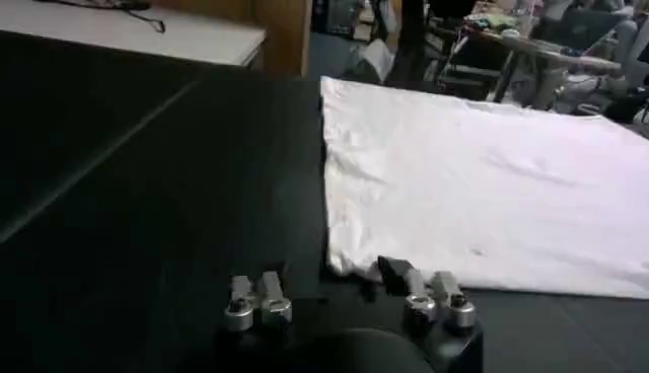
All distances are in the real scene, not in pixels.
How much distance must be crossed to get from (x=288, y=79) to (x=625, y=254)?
0.52 m

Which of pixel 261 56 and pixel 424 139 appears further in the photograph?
pixel 261 56

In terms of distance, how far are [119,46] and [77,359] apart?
68.7 cm

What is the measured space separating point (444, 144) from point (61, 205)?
1.402 ft

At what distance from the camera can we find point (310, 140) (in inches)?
16.32

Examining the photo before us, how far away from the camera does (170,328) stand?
0.618 ft

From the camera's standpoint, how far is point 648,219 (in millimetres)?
357

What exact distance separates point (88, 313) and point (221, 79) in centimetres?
44.6

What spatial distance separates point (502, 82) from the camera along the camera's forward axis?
2.44 m

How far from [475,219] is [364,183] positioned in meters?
0.11

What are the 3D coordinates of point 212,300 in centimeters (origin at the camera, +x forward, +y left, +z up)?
(20.8, 6.9, -7.1)

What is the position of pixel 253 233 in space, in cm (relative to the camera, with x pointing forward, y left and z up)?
(26.3, 5.4, -3.7)

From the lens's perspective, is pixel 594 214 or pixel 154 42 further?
pixel 154 42

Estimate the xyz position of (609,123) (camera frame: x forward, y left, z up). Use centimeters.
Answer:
(63.5, -55.0, 12.2)

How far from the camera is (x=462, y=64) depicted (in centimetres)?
403.7

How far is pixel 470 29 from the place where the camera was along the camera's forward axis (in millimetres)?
2109

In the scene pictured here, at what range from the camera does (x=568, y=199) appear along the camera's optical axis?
1.224 ft

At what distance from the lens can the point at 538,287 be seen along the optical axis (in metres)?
0.25

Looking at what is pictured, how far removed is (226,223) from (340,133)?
224 millimetres

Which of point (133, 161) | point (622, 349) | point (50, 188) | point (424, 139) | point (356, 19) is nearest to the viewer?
point (622, 349)

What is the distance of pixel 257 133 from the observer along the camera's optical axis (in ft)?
1.34

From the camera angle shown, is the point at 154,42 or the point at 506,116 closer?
the point at 506,116

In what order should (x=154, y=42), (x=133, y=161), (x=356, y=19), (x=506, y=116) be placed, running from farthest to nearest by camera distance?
(x=356, y=19) → (x=154, y=42) → (x=506, y=116) → (x=133, y=161)
